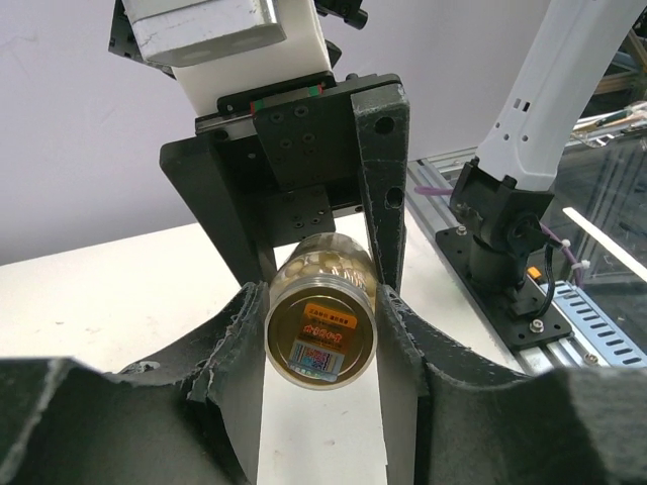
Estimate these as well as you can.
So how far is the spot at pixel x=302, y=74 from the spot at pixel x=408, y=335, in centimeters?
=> 11.3 cm
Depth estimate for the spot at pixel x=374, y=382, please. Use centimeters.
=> 6.3 cm
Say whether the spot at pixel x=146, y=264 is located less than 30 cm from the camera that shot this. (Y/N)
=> N
